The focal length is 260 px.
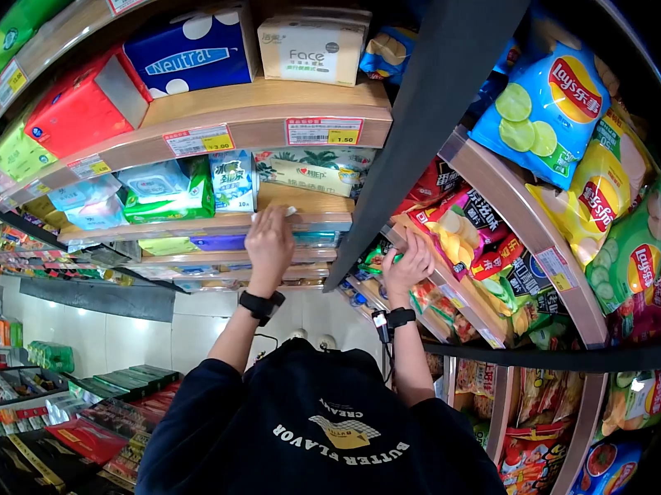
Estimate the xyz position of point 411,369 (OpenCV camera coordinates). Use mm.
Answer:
(140, 204, 378)

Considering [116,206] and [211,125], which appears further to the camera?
[116,206]

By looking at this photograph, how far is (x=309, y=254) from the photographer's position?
0.702 meters

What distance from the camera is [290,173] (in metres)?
0.417

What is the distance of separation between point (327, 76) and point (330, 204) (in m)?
0.264

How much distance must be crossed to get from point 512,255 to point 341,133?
0.334m

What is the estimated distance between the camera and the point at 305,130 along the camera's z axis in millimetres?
220

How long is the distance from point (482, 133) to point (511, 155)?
3.6 centimetres

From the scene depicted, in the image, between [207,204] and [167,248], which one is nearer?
[207,204]

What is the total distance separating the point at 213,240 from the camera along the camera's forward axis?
59.5cm

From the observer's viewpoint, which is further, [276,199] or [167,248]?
[167,248]

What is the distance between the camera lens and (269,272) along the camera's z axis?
38.4 cm

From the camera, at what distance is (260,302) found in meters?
0.384

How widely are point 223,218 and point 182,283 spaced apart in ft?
2.802

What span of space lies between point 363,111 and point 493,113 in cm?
12.5

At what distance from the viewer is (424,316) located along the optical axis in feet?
2.101

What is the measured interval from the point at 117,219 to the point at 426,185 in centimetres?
57.1

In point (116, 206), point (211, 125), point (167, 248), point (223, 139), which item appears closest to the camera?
point (211, 125)

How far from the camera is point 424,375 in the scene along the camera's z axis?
37.3cm

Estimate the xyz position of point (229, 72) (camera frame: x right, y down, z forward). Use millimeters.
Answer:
(-103, -188, 208)

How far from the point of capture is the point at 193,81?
207mm

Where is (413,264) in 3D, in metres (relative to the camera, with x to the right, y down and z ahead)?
(0.152, 0.030, 0.446)

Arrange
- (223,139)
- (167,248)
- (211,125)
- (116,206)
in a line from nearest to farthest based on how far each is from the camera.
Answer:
(211,125), (223,139), (116,206), (167,248)
